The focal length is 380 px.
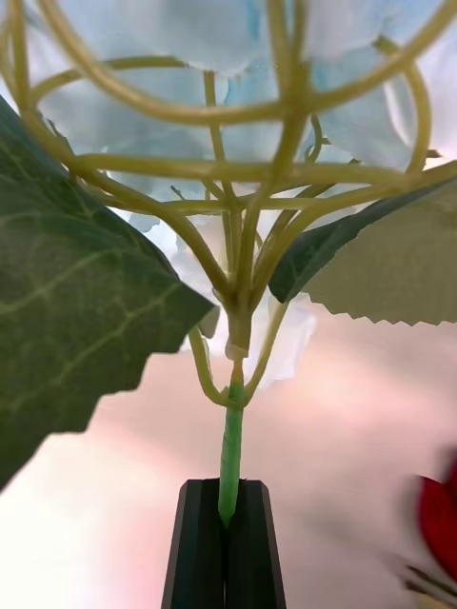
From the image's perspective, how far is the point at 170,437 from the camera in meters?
0.188

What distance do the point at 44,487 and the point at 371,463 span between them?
0.171 meters

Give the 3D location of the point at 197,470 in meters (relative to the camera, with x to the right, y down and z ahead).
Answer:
(-0.015, 0.084, 0.188)

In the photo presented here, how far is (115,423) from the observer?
19.0cm

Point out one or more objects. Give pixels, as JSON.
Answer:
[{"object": "blue flower", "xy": [237, 115]}]

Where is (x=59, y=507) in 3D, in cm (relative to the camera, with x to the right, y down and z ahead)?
(-9.0, 11.0, 19.9)

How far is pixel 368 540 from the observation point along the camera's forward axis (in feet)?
0.607

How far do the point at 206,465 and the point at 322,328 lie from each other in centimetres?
9.0

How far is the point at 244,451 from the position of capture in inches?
7.28

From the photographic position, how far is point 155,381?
0.607 feet

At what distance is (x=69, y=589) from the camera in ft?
0.672

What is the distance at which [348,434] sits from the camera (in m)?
0.179

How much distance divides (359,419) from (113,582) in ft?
0.526

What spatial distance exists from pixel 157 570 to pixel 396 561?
124 millimetres

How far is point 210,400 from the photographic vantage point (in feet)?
0.601
